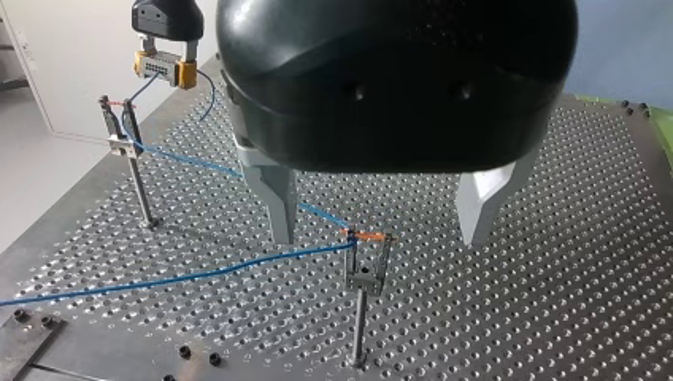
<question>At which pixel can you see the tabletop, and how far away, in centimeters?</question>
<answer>x=556, y=302, 52cm</answer>
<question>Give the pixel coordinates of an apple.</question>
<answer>not in view</answer>
